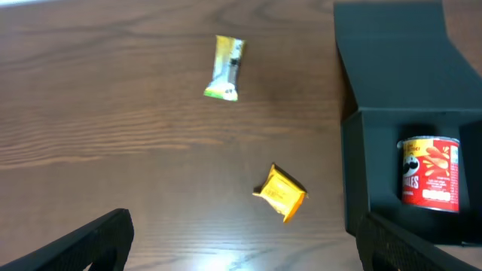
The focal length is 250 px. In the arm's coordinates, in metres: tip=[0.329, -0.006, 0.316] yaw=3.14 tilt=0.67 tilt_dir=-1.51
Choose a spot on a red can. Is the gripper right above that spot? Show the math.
Red can: pixel (431, 151)
Where the gripper would land: (251, 197)
Error right in the picture ≈ 0.256 m
Error up in the picture ≈ 0.065 m
Picture right, in the arm's axes = (cos(yaw), sin(yaw)) = (cos(3.14), sin(3.14)) = (-1.000, 0.002)
Picture up, in the arm's axes = (-sin(yaw), cos(yaw)) = (-0.002, -1.000)
Move = error right × picture right + error up × picture up = 0.256 × (-1.000, 0.002) + 0.065 × (-0.002, -1.000) = (-0.256, -0.064) m
New position = tip + move = (0.329, -0.006) + (-0.256, -0.064) = (0.073, -0.070) m
Length of the move = √((-0.256)² + (-0.064)²) = 0.264 m
Lined up (within 0.02 m)? 0.264 ≥ 0.02, so no
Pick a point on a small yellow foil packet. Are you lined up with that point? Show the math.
Small yellow foil packet: pixel (282, 193)
Where the gripper would land: (251, 197)
Error right in the picture ≈ 0.048 m
Error up in the picture ≈ 0.007 m
Picture right, in the arm's axes = (cos(yaw), sin(yaw)) = (cos(3.14), sin(3.14)) = (-1.000, 0.002)
Picture up, in the arm's axes = (-sin(yaw), cos(yaw)) = (-0.002, -1.000)
Move = error right × picture right + error up × picture up = 0.048 × (-1.000, 0.002) + 0.007 × (-0.002, -1.000) = (-0.048, -0.007) m
New position = tip + move = (0.329, -0.006) + (-0.048, -0.007) = (0.281, -0.013) m
Length of the move = √((-0.048)² + (-0.007)²) = 0.049 m
Lined up (within 0.02 m)? 0.049 ≥ 0.02, so no
